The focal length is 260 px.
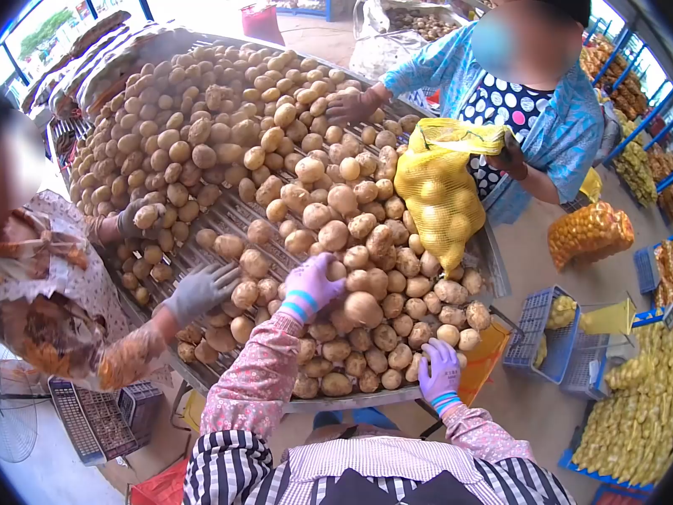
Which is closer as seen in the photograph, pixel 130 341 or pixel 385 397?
pixel 130 341

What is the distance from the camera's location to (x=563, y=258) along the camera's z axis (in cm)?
133.8

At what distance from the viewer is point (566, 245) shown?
124.6 cm

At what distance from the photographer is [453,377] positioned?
473 millimetres

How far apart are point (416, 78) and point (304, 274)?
0.60 metres

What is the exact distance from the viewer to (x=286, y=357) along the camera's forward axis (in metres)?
0.39

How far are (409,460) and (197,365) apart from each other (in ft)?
1.64

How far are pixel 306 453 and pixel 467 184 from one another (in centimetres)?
59.7

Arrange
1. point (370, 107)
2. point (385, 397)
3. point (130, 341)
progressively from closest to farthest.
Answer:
point (130, 341), point (385, 397), point (370, 107)

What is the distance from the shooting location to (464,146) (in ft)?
1.29

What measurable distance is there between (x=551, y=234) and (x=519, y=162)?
1.56 m

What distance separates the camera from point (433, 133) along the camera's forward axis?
534mm

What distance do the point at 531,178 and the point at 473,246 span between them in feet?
0.87

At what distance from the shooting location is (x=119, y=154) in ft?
1.63

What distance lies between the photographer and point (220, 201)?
2.099 ft

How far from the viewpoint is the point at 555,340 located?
113.2 cm

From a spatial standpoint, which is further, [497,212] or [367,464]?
[497,212]

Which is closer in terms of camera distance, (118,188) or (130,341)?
(130,341)

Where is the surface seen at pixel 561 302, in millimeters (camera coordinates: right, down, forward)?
(1358, 298, 1102)

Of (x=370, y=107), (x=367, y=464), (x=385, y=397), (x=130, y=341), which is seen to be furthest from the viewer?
(x=370, y=107)

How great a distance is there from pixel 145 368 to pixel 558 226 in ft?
7.00

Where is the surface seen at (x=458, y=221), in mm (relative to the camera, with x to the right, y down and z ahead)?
(267, -68, 522)

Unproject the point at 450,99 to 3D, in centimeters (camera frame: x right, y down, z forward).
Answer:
(31.4, -41.9, 57.1)
